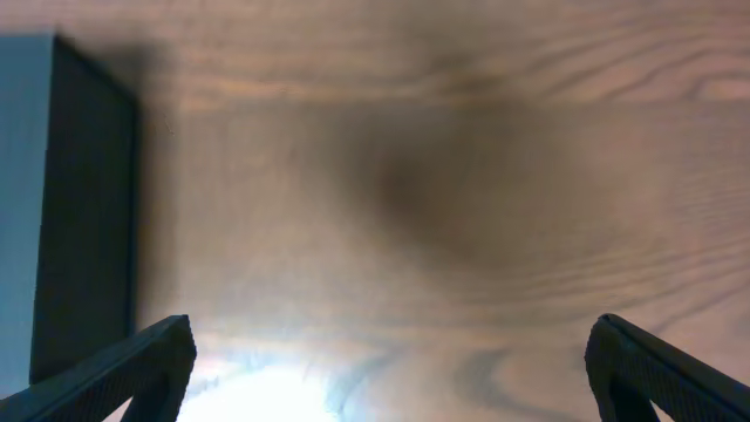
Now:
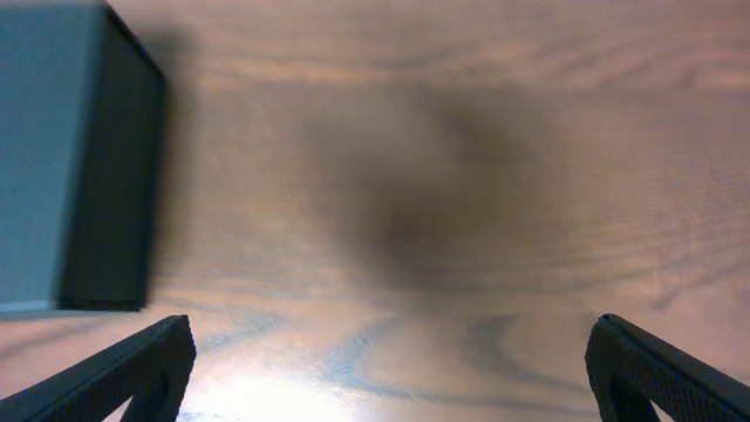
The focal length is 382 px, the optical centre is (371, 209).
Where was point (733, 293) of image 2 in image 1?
[727, 321]
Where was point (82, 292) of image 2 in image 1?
[60, 357]
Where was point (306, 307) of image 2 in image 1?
[297, 346]
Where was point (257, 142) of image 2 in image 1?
[241, 169]
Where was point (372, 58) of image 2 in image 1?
[361, 72]
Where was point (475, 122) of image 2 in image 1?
[470, 143]
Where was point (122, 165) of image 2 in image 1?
[96, 208]
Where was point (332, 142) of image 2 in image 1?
[320, 168]
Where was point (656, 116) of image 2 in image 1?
[659, 134]
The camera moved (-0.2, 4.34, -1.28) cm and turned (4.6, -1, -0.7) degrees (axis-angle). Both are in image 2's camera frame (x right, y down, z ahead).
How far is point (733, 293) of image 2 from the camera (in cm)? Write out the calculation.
Same point in image 1: (727, 321)
Lens distortion: small
Without the rotation = (727, 321) rotated by (-4.6, 1, 0.7) degrees = (748, 362)
Parallax in y = 362 - 293 = 69 px
Pixels from centre = 362 - 209 = 153 px
Depth = (focal length * move down - pixels from centre * move ahead) / parallax = (382 * 4.34 - 153 * (-1.28)) / 69 = (1657.88 - (-195.84)) / 69 = 1853.72 / 69 = 26.9 cm
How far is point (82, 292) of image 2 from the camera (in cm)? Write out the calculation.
Same point in image 1: (60, 357)
Lens distortion: small
Without the rotation = (60, 357) rotated by (-4.6, 1, 0.7) degrees = (58, 387)
Parallax in y = 387 - 292 = 95 px
Pixels from centre = 387 - 209 = 178 px
Depth = (focal length * move down - pixels from centre * move ahead) / parallax = (382 * 4.34 - 178 * (-1.28)) / 95 = (1657.88 - (-227.84)) / 95 = 1885.72 / 95 = 19.8 cm
